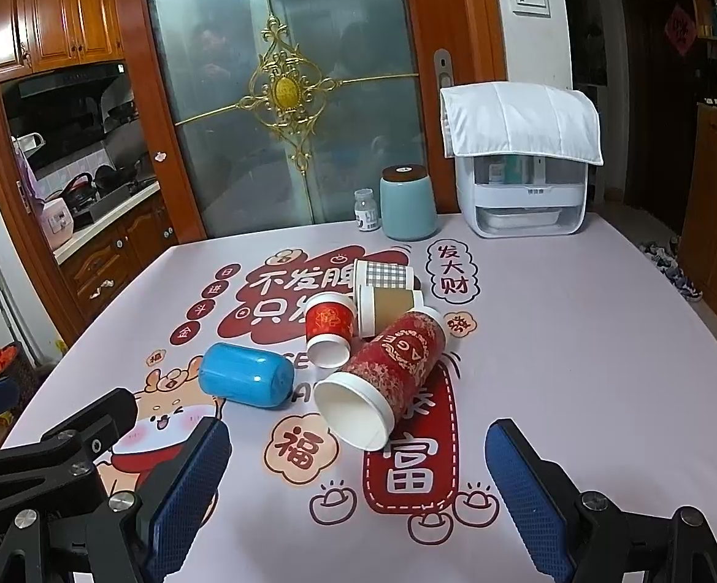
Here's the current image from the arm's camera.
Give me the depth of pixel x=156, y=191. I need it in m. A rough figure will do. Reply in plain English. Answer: That's 1.95 m.
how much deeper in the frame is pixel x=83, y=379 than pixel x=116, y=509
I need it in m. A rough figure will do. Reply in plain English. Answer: 0.46 m.
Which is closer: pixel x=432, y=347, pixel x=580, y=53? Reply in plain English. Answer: Pixel x=432, y=347 is nearer the lens.
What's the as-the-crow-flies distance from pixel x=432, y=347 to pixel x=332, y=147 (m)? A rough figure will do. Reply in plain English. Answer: Around 0.63 m.
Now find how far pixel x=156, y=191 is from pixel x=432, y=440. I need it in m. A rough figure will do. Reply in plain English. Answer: Looks like 2.17 m.
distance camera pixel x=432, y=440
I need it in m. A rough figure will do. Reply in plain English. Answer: About 0.36 m.
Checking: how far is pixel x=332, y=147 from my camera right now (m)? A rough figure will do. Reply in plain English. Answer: Close to 0.87 m.
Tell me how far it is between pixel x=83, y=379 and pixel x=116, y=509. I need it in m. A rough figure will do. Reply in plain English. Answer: ~0.64 m
